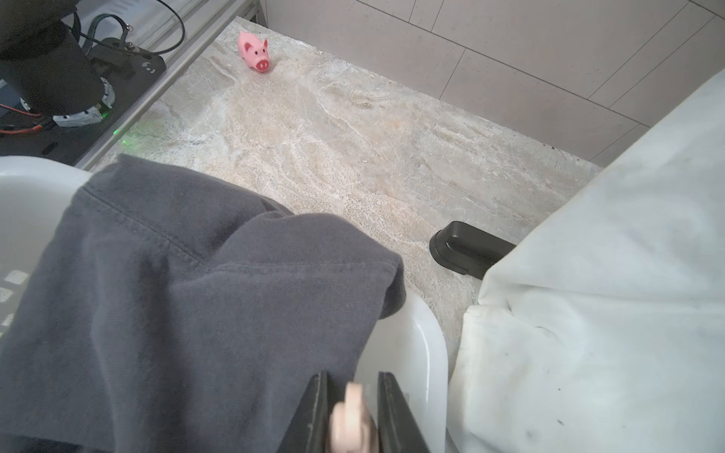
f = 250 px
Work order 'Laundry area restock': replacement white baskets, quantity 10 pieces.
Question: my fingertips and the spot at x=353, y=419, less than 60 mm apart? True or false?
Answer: True.

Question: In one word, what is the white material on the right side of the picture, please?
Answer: Fabric

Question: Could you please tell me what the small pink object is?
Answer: It is a small toy pig.

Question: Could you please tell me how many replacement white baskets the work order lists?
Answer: The work order lists 10 pieces.

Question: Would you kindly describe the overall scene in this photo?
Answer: A gripper is held over a white basket with dark grey fabric in it, on a marbled stone-like surface. A small pink pig figure and a black object rest on the surface, with white fabric on the right. Some dark equipment with wires is visible in the upper left corner.

